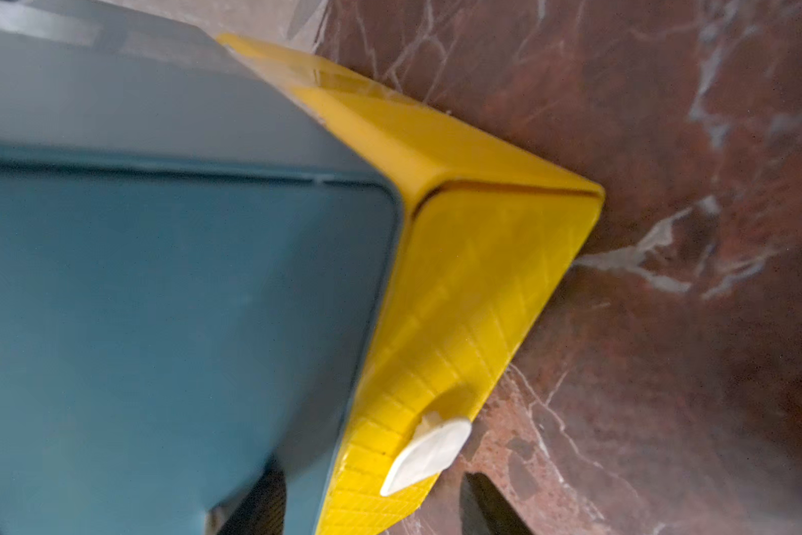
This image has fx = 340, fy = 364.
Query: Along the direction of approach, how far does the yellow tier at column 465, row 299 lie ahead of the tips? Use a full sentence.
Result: Counting only the direction the gripper points, the yellow tier at column 465, row 299 is ahead of the jaw tips by 1.8 cm.
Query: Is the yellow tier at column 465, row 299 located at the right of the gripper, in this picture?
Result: yes
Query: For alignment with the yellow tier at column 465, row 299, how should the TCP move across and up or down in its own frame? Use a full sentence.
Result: In the gripper frame, pointing the fingers straight at the yellow tier at column 465, row 299 calls for a shift of 2.4 cm right and 4.5 cm up.
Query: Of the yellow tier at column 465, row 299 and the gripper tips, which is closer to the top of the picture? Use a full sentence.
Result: The yellow tier at column 465, row 299 is nearer the top of the picture than the gripper tips.
